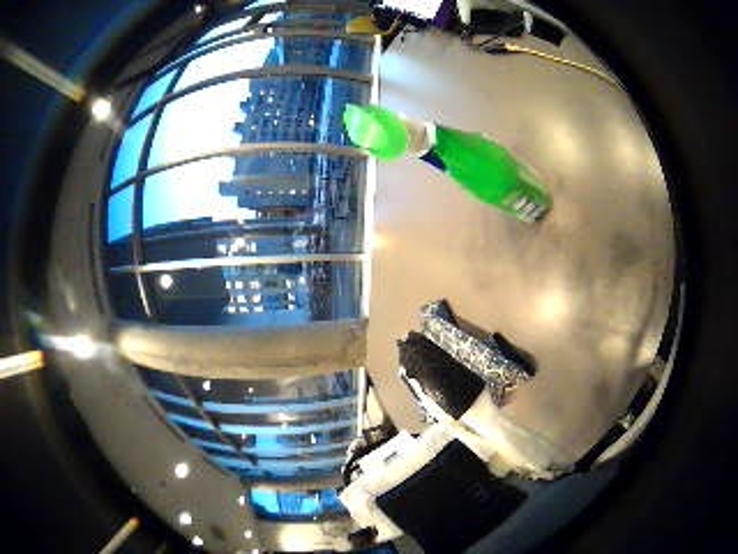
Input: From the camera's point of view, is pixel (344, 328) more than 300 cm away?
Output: Nope.
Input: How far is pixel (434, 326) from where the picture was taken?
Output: It's roughly 38.9 cm from the lens.
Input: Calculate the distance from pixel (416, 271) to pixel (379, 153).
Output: That's roughly 43.5 cm.
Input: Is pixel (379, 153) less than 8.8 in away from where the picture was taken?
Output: Yep.
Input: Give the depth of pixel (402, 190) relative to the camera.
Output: Looks like 56.4 cm.
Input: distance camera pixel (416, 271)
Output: It's roughly 51.5 cm from the lens.
